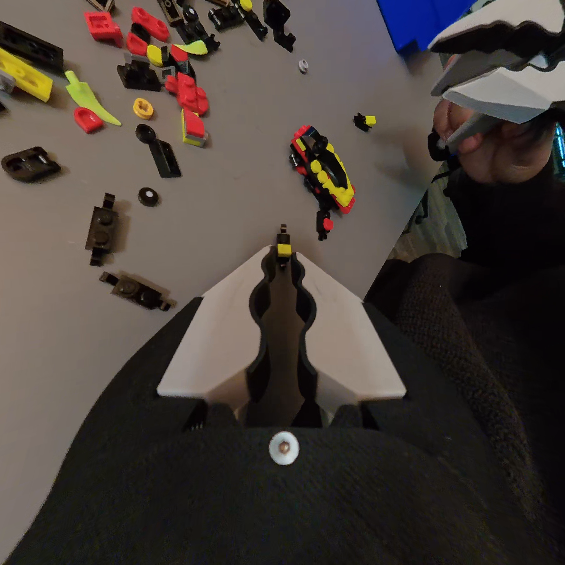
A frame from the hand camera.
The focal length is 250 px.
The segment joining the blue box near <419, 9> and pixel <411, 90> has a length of 8 centimetres.
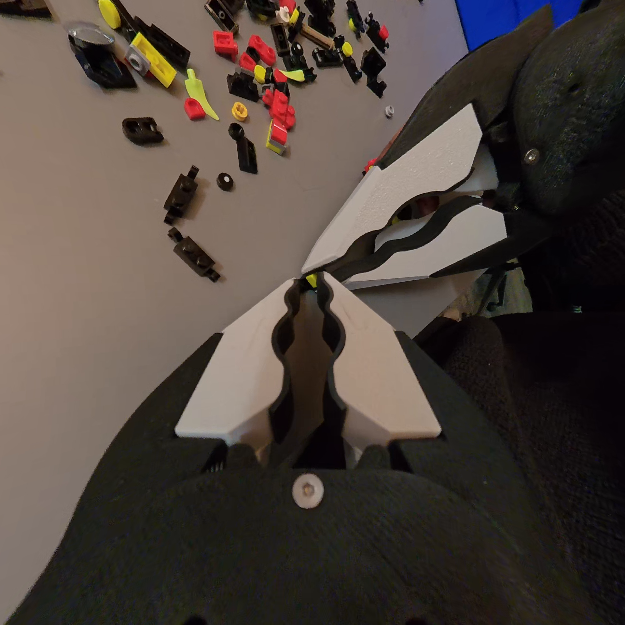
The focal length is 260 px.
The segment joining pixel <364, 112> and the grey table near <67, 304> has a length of 22 centimetres.
